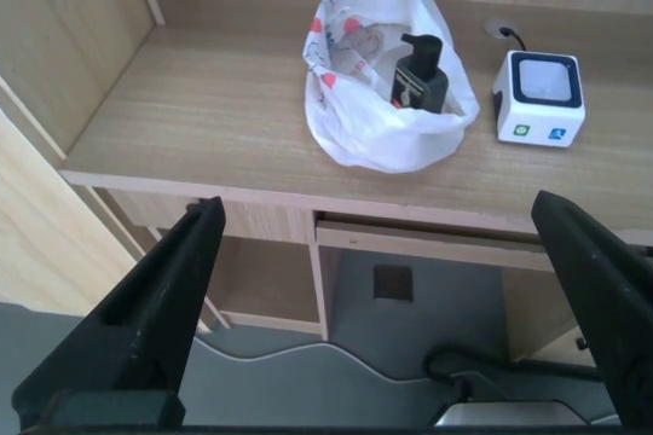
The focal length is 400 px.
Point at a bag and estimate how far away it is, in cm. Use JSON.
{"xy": [383, 103], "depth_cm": 42.5}
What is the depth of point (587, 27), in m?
0.69
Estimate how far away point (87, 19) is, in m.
0.52
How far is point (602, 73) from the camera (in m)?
0.62
